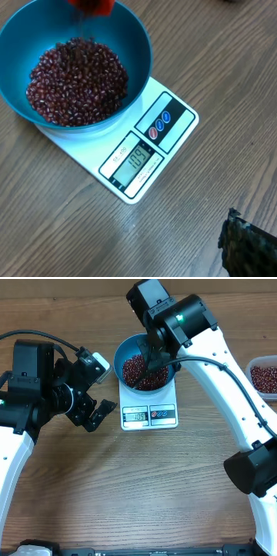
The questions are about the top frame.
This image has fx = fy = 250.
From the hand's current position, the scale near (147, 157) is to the right.
